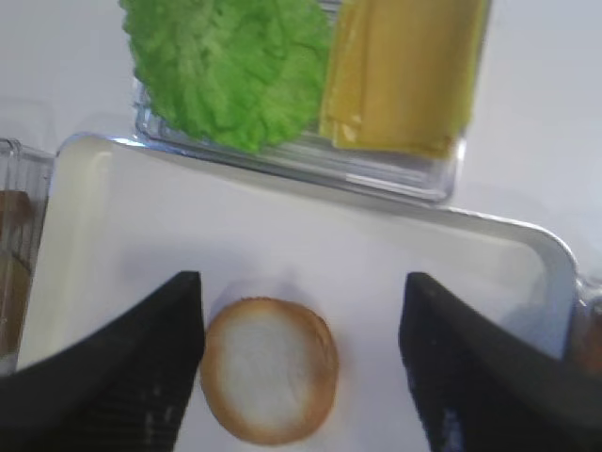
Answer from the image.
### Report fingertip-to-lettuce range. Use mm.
210

